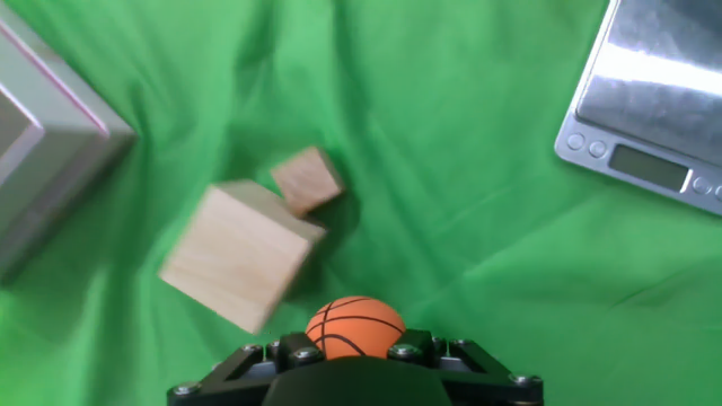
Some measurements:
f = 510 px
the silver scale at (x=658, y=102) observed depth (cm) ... 28
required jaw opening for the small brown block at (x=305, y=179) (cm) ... 3
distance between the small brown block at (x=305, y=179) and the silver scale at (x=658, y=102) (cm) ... 20
